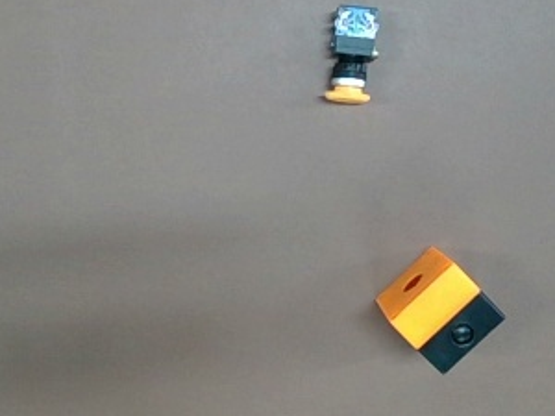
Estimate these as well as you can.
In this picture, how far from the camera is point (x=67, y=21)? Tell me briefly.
The z-distance from the camera to point (x=67, y=21) is 61.1 centimeters.
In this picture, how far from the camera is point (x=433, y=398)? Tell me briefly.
The z-distance from the camera to point (x=433, y=398) is 67.2 centimeters.
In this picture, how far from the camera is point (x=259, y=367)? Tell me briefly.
The z-distance from the camera to point (x=259, y=367) is 66.2 centimeters.
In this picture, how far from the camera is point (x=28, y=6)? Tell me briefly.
The z-distance from the camera to point (x=28, y=6) is 60.8 centimeters.
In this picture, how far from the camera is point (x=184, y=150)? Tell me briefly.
The z-distance from the camera to point (x=184, y=150) is 63.0 centimeters.
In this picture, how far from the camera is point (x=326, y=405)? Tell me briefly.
The z-distance from the camera to point (x=326, y=405) is 66.9 centimeters.
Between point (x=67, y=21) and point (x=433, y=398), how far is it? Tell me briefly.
Point (x=433, y=398) and point (x=67, y=21) are 47.5 centimeters apart.
